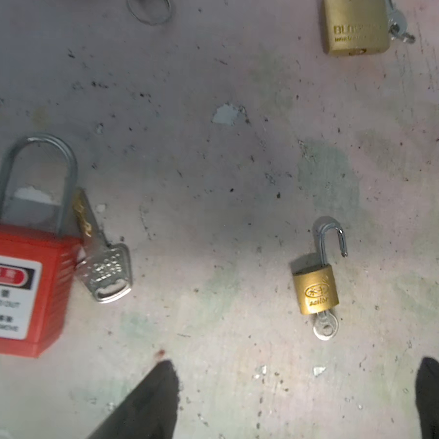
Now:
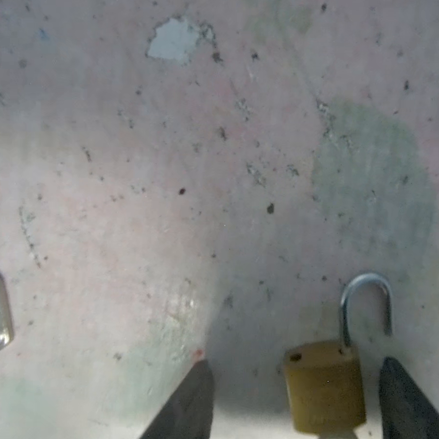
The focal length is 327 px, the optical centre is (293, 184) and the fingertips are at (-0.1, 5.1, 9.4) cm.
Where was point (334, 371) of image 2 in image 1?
[319, 272]
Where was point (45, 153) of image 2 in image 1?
[156, 175]
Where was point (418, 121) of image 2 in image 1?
[346, 146]
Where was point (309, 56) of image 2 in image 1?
[292, 119]
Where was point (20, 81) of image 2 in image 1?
[143, 138]
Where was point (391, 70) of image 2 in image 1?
[331, 124]
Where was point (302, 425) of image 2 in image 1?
[304, 309]
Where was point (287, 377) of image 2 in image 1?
[293, 286]
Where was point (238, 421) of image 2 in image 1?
[268, 322]
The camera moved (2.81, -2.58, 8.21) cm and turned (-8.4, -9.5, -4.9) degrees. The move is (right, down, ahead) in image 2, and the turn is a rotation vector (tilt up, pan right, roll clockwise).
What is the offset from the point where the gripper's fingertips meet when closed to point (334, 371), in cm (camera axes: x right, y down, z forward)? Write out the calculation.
Match in image 1: (319, 272)
Lens distortion: small
Without the rotation = (319, 272) rotated by (8.4, 9.5, 4.9) degrees = (368, 228)
Disparity in y = 228 − 371 = -143 px
Pixels from centre = 228 − 184 = 44 px
Depth = (focal length × move down − pixels from centre × move ahead) ÷ disparity = (327 × (-2.58) − 44 × 8.21) ÷ (-143) = (-843.66 − 361.24) ÷ (-143) = -1204.9 ÷ (-143) = 8.4 cm
Right of the camera ≈ 1.1 cm
Down from the camera ≈ 4.4 cm
From the fingertips = (right, down, depth) − fingertips = (1.1, 4.4, 8.4) − (-0.1, 5.1, 9.4) = (1.2, -0.7, -1.0) cm
Between the fingers? maybe
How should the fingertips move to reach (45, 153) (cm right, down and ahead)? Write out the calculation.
Match in image 1: (156, 175)
Lens distortion: small
Without the rotation = (156, 175) rotated by (8.4, 9.5, 4.9) degrees = (218, 119)
Disparity in x = 218 − 45 = 173 px
Pixels from centre = 218 − 293 = -75 px
Depth = (focal length × move right − pixels from centre × move ahead) ÷ disparity = (327 × 2.81 − (-75) × 8.21) ÷ 173 = (918.87 − (-615.75)) ÷ 173 = 1534.62 ÷ 173 = 8.9 cm
Right of the camera = (x − centre x) × depth ÷ focal length = (45 − 293) × 8.9 ÷ 327 = -6.7 cm
Down from the camera = (y − centre y) × depth ÷ focal length = (153 − 184) × 8.9 ÷ 327 = -0.8 cm
From the fingertips = (right, down, depth) − fingertips = (-6.7, -0.8, 8.9) − (-0.1, 5.1, 9.4) = (-6.6, -5.9, -0.5) cm
Between the fingers? no
